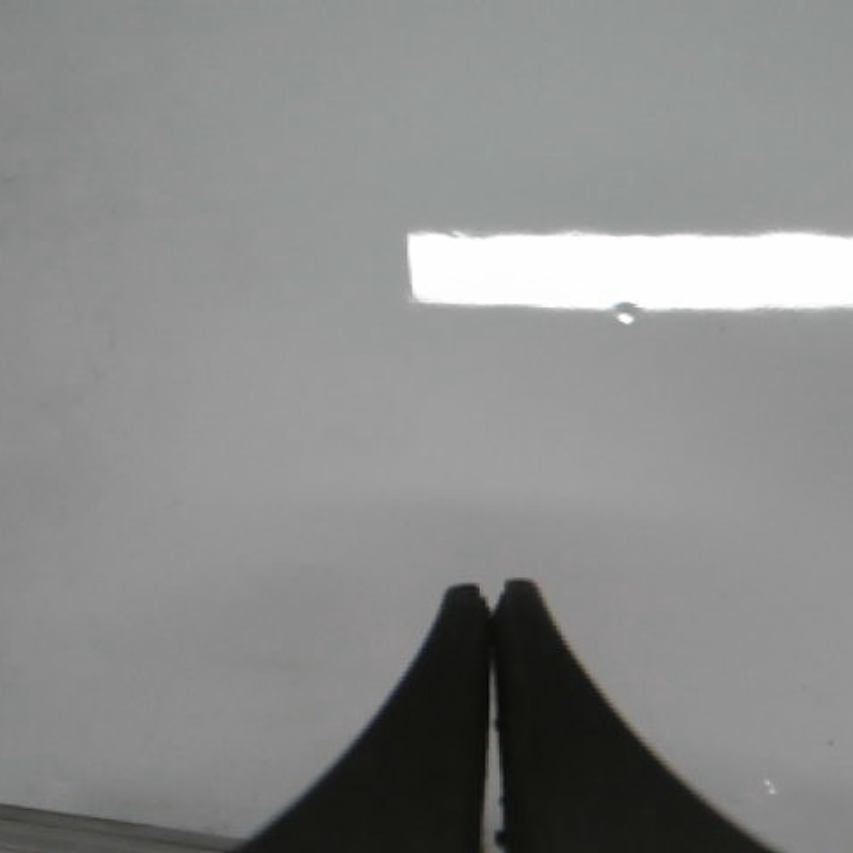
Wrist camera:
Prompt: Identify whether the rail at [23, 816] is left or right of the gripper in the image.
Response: Left.

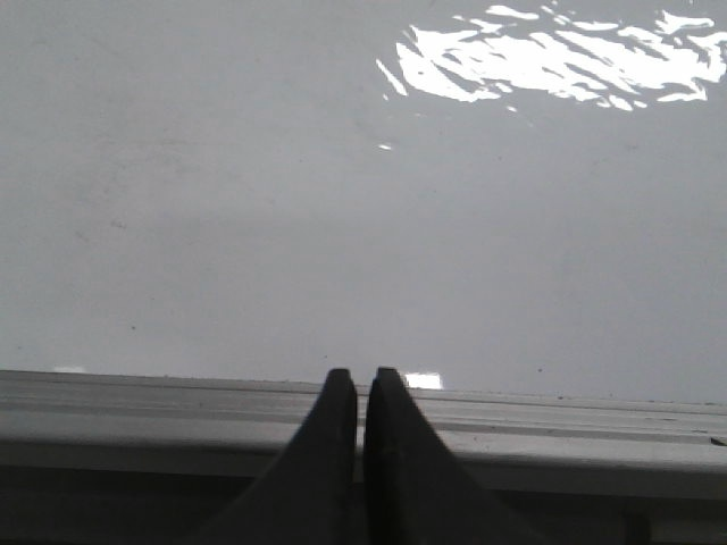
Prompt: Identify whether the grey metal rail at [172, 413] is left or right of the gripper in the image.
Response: Left.

